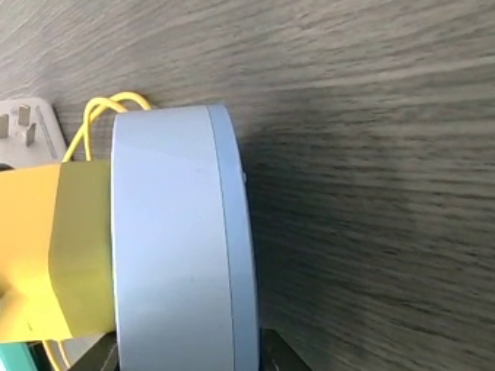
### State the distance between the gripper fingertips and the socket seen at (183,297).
about 4.0 cm

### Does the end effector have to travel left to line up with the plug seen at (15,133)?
yes

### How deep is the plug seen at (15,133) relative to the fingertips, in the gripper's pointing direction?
about 19.3 cm

